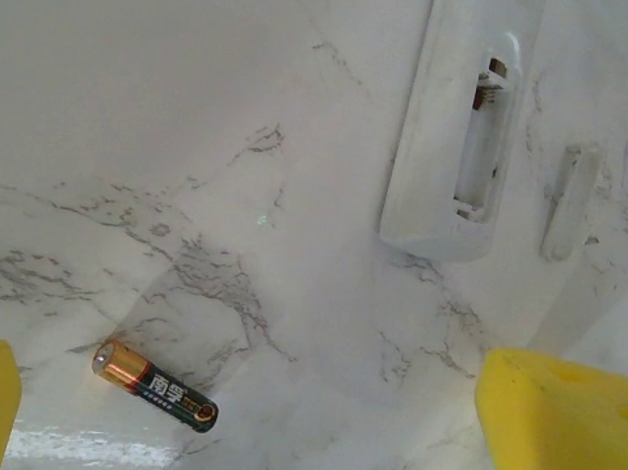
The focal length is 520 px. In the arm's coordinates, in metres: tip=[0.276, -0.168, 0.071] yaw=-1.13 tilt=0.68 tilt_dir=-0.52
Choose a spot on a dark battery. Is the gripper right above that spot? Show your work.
Dark battery: pixel (118, 364)
Going straight down, the gripper lands at: (131, 288)
Offset right in the image ≈ -0.007 m
Offset up in the image ≈ -0.018 m
Image right, in the arm's axes = (cos(yaw), sin(yaw)) = (cos(-1.13), sin(-1.13)) = (0.427, -0.904)
Image up, in the arm's axes = (-sin(yaw), cos(yaw)) = (0.904, 0.427)
Move = offset right × image right + offset up × image up = -0.007 × (0.427, -0.904) + (-0.018) × (0.904, 0.427) = (-0.019, -0.001) m
Goal = tip + move = (0.276, -0.168) + (-0.019, -0.001) = (0.257, -0.169) m
Distance to move = √((-0.019)² + (-0.001)²) = 0.019 m
Lined up (within 0.02 m)? 0.019 < 0.02, so yes
